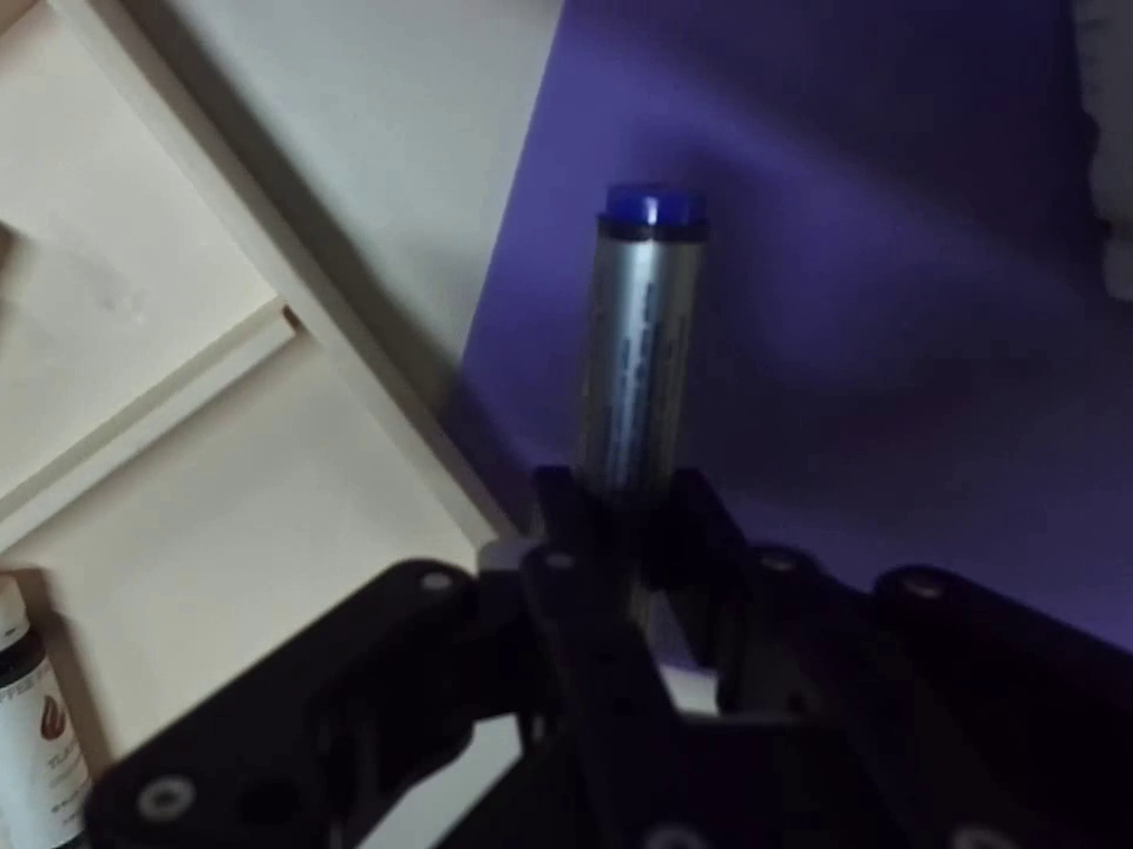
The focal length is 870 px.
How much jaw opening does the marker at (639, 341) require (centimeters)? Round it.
2 centimeters or so.

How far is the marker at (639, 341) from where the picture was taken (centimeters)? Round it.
Depth: 15 centimeters.

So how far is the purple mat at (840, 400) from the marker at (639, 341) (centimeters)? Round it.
Roughly 10 centimeters in a straight line.

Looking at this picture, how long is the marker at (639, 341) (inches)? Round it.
I'd say 2 inches.

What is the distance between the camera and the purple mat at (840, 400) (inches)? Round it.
About 9 inches from the camera.

